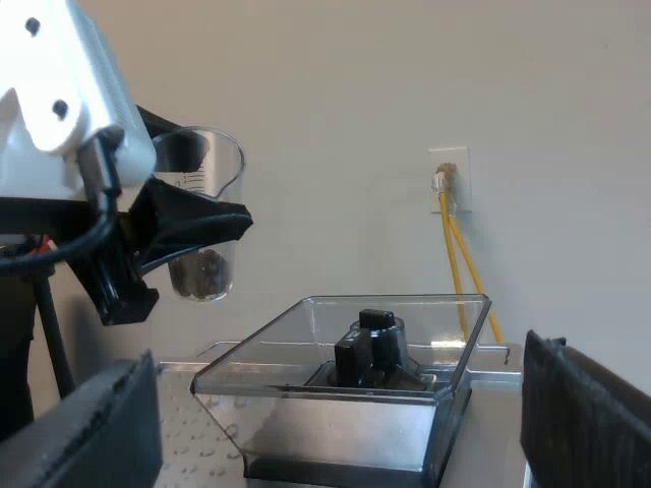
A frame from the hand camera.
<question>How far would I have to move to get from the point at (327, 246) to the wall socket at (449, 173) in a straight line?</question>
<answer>~11.2 inches</answer>
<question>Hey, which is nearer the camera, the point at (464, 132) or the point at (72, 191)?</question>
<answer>The point at (72, 191)</answer>
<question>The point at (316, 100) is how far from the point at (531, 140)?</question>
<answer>~15.6 inches</answer>
